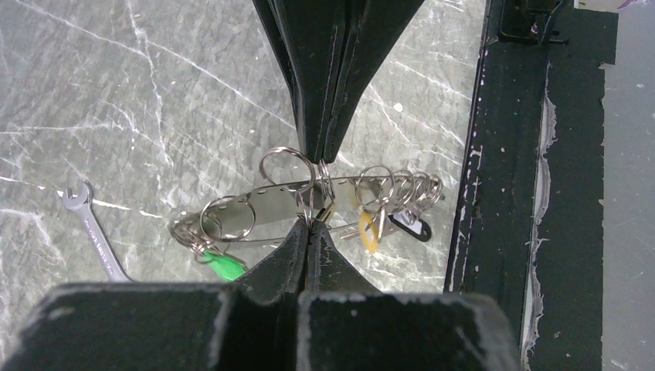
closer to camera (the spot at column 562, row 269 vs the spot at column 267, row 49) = spot at column 562, row 269
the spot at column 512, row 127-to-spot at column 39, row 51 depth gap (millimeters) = 135
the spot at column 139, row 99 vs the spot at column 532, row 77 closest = spot at column 532, row 77
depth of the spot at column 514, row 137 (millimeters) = 322
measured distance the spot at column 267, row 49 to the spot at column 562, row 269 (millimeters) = 380
